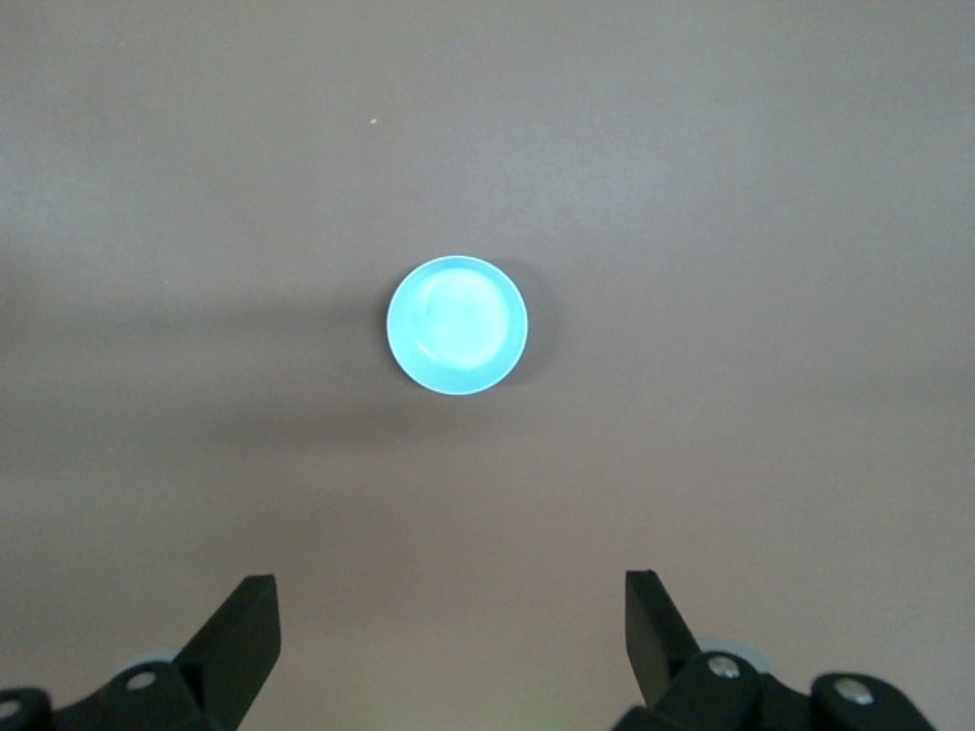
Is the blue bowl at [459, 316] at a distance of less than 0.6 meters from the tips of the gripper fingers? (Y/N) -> Y
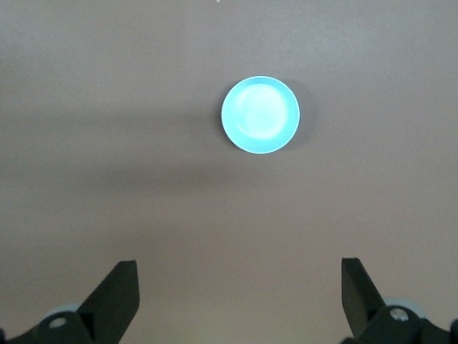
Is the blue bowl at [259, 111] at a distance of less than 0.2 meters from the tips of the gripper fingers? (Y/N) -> N
